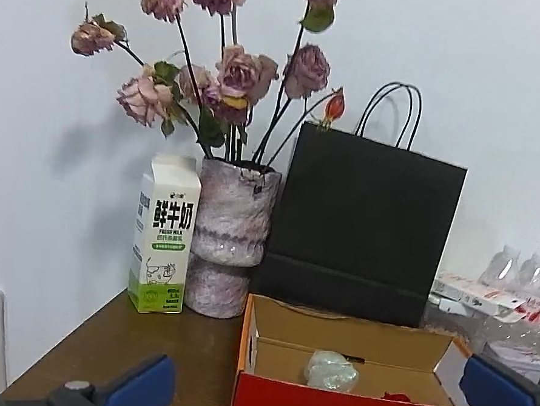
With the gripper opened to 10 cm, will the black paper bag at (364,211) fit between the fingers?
no
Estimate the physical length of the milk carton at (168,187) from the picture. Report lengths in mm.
236 mm
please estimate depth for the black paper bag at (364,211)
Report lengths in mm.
670 mm
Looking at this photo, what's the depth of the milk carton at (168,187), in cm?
61.3 cm
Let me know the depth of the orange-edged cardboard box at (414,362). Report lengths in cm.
70.3 cm
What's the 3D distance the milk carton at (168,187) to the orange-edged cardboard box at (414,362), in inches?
18.2 in
